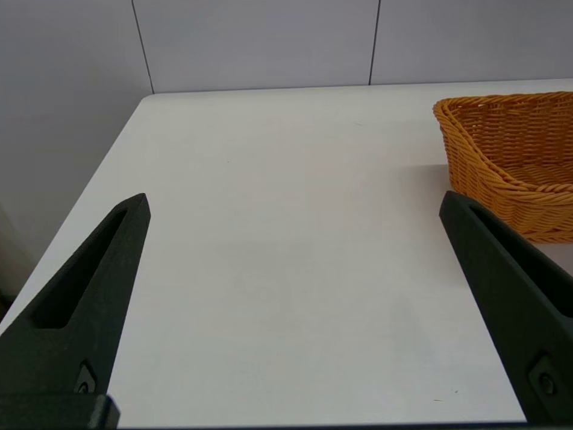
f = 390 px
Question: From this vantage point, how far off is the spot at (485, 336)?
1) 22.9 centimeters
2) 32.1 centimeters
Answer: 2

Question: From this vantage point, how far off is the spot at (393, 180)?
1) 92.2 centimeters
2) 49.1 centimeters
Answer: 2

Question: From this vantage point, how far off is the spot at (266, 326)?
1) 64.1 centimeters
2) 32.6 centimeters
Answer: 2

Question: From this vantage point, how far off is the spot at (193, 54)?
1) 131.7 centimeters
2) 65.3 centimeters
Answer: 2

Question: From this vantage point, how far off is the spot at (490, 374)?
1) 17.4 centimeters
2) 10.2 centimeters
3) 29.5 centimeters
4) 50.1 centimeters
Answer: 3

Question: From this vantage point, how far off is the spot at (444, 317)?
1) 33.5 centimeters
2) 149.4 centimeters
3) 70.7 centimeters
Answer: 1

